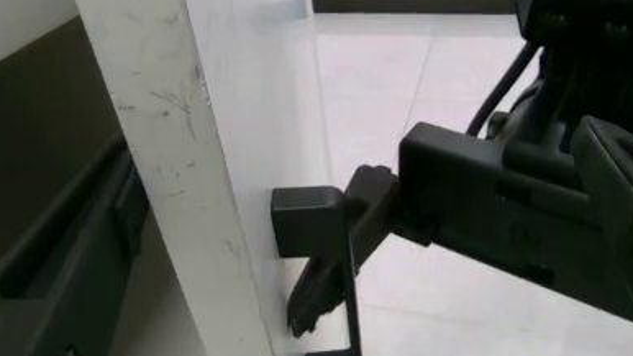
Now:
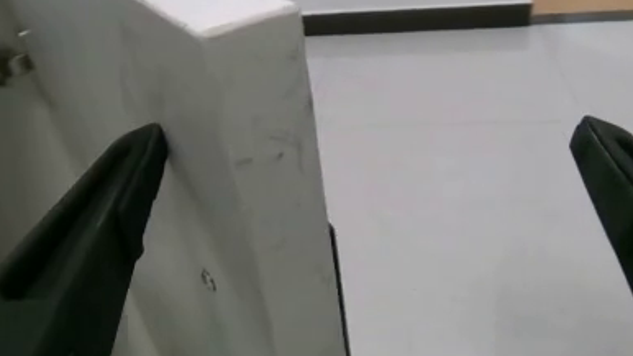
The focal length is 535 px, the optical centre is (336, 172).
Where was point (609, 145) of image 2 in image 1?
on the gripper
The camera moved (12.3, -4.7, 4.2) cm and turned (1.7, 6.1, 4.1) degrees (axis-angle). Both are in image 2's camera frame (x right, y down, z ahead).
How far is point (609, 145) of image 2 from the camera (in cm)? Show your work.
Same point in image 1: it moves with the camera, so can't triangulate
Depth: about 11.0 cm
